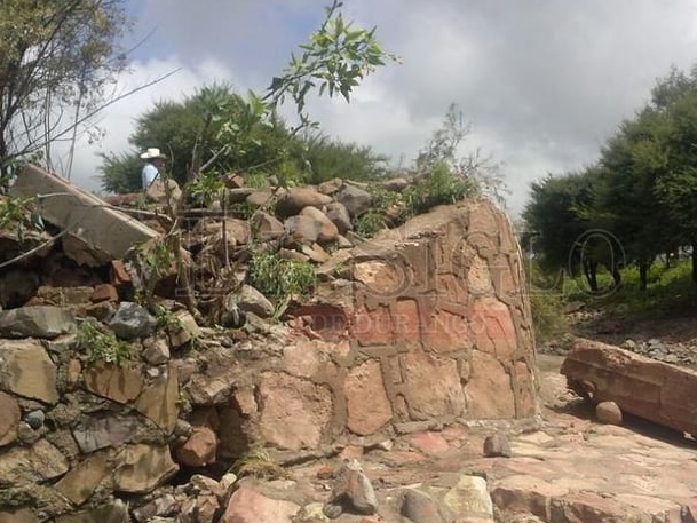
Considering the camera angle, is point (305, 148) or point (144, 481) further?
point (305, 148)

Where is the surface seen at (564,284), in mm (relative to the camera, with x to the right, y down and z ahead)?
(5447, 576, 20804)

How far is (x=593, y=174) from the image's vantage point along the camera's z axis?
835 inches

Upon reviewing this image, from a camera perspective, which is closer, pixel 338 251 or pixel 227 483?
pixel 227 483

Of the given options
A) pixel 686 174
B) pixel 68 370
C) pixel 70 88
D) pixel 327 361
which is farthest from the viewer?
pixel 686 174

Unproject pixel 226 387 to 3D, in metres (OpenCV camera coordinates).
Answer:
(-0.55, 0.56, 3.78)

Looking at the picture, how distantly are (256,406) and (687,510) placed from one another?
204 cm

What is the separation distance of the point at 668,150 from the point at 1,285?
1497 centimetres

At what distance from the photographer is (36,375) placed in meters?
3.30

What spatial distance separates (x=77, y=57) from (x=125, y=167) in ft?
19.9

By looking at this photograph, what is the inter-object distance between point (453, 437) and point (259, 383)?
1.19 metres

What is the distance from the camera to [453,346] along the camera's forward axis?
4.74 m

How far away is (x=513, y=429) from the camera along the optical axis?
15.8ft

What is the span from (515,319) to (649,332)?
12319mm

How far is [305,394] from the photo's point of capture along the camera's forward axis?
406cm

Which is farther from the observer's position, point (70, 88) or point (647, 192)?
point (647, 192)

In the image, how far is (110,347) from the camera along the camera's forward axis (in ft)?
11.3

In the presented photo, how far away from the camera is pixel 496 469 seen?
391 centimetres

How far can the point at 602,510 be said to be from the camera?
3.49 m

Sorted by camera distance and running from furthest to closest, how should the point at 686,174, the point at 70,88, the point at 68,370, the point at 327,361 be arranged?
1. the point at 686,174
2. the point at 70,88
3. the point at 327,361
4. the point at 68,370

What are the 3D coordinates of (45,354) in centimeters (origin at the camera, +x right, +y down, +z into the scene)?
(-118, 36, 333)

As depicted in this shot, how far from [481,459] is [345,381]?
79 centimetres

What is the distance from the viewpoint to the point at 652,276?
68.5 ft
